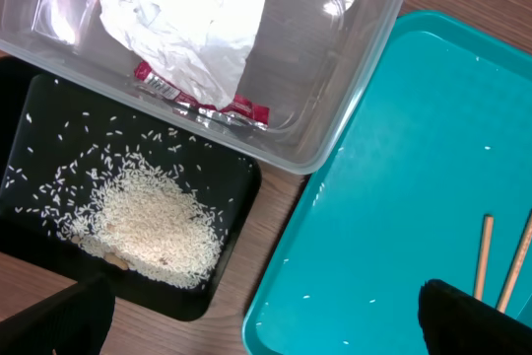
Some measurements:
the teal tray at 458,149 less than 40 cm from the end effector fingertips Yep.
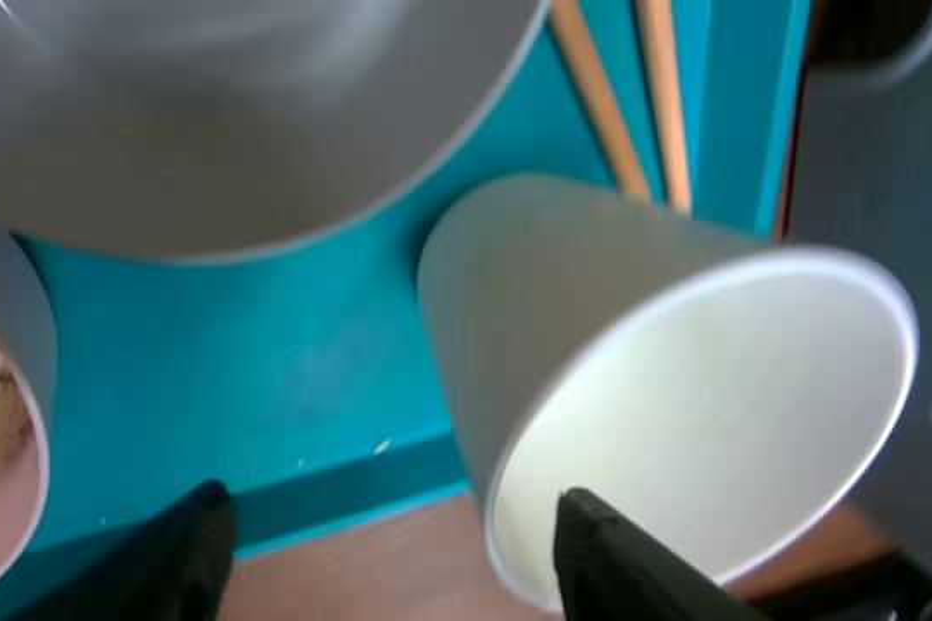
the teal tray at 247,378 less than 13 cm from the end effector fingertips Yep.
